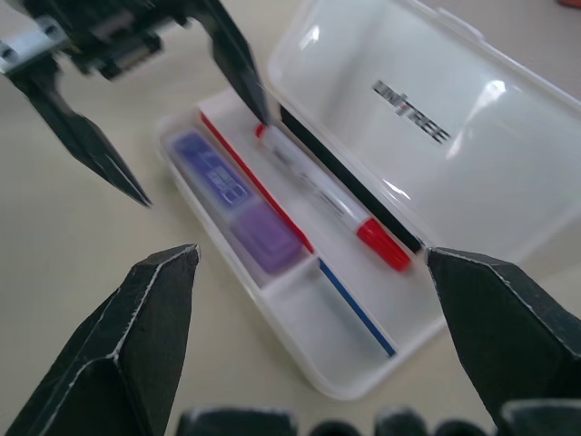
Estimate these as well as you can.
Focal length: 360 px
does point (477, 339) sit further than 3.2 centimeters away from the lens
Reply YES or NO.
YES

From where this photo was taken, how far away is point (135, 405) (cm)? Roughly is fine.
6

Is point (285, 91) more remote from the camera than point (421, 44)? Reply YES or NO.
YES

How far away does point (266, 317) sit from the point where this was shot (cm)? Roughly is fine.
18

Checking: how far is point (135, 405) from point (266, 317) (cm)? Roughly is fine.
13

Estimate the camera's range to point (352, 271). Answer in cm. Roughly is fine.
20

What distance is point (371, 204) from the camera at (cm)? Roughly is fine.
21

